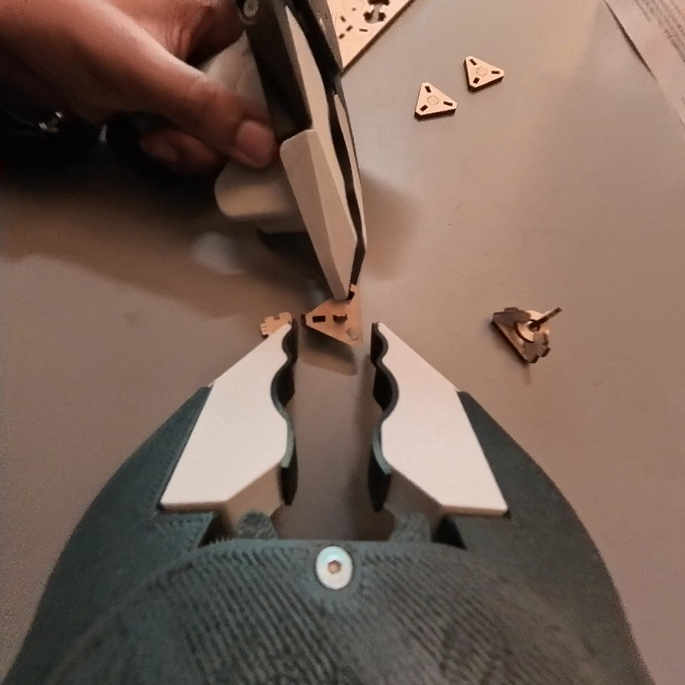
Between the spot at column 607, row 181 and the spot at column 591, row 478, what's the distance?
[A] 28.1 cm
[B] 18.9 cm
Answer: [B] 18.9 cm
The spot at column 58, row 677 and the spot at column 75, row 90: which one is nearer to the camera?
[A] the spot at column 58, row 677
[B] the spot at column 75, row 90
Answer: [A] the spot at column 58, row 677
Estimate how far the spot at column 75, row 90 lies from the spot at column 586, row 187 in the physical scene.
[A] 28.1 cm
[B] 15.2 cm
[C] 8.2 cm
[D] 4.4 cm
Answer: [A] 28.1 cm
